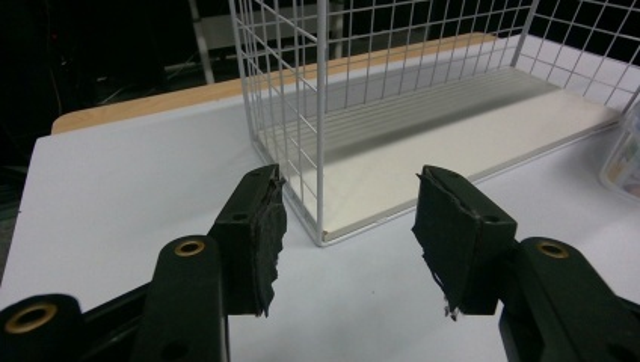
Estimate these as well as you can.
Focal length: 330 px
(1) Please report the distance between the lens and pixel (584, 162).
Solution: Around 321 mm.
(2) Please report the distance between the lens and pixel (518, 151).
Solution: Around 314 mm.
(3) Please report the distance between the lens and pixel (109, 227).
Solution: Around 260 mm.
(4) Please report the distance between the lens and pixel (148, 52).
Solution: Around 1476 mm.
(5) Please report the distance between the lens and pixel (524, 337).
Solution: Around 66 mm.
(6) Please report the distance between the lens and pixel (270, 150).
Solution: Around 315 mm.
